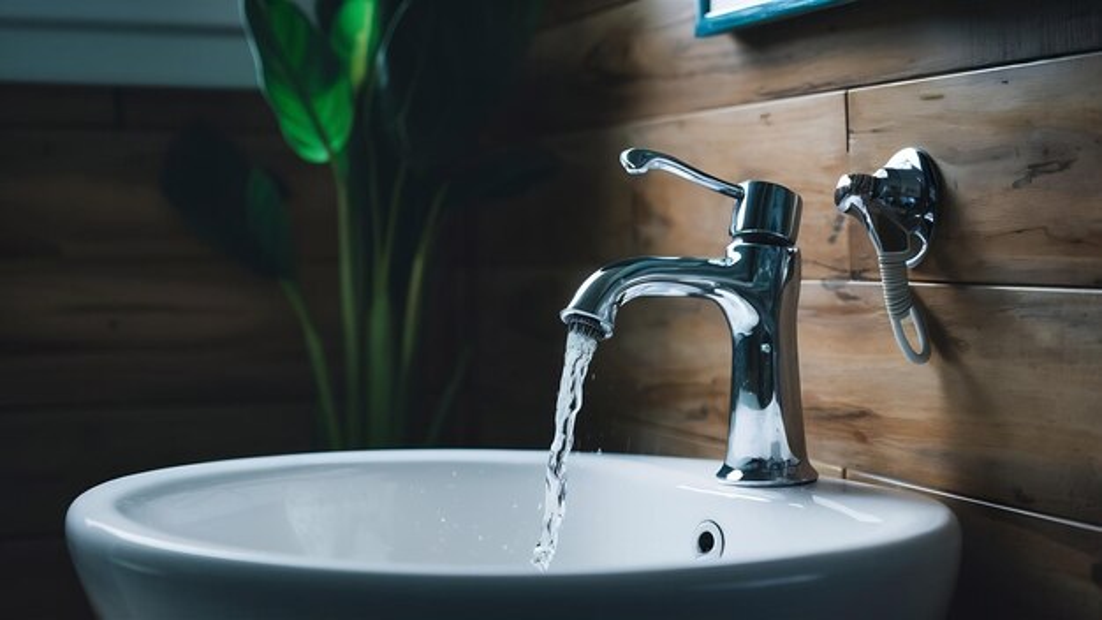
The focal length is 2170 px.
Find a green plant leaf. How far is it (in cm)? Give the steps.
Pixel: (227, 201)
Endpoints: (175, 140), (291, 273)
Apparent size = √((291 − 175)² + (273 − 140)²) = 176 px
Physical size ≈ 13.1 cm
Distance from the camera = focal length × physical size ÷ apparent size = 2170 × 13.1 ÷ 176 = 161.5 cm
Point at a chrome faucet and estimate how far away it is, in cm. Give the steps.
Pixel: (745, 310)
Endpoints: (668, 155), (794, 483)
Apparent size = √((794 − 668)² + (483 − 155)²) = 351 px
Physical size ≈ 18.6 cm
Distance from the camera = focal length × physical size ÷ apparent size = 2170 × 18.6 ÷ 351 = 115.0 cm
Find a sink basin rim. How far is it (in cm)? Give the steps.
Pixel: (150, 541)
Endpoints: (73, 513), (953, 520)
Apparent size = √((953 − 73)² + (520 − 513)²) = 880 px
Physical size ≈ 41.7 cm
Distance from the camera = focal length × physical size ÷ apparent size = 2170 × 41.7 ÷ 880 = 102.8 cm
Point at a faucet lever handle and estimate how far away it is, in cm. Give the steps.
Pixel: (675, 168)
Endpoints: (620, 154), (745, 192)
Apparent size = √((745 − 620)² + (192 − 154)²) = 131 px
Physical size ≈ 6.8 cm
Distance from the camera = focal length × physical size ÷ apparent size = 2170 × 6.8 ÷ 131 = 112.6 cm
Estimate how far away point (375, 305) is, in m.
1.599
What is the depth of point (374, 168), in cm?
160.6
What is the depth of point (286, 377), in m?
1.703
